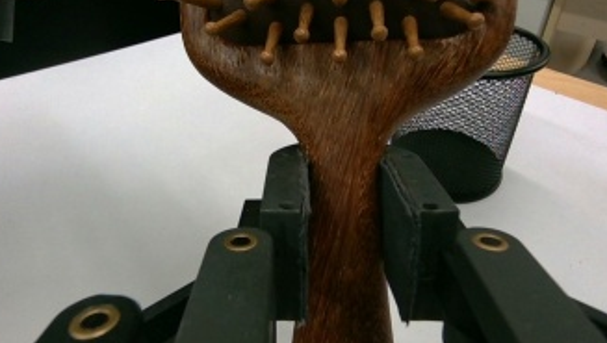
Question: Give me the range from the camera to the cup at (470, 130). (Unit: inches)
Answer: About 9.5 in.

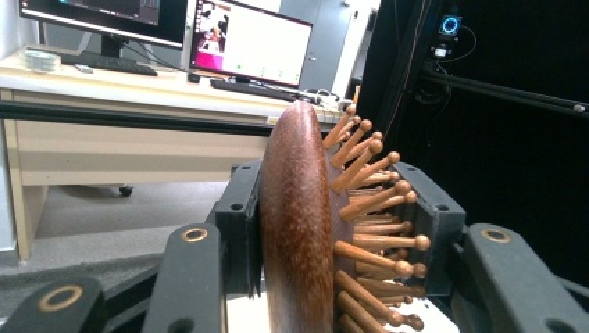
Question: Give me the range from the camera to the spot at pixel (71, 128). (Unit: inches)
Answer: About 42.2 in.

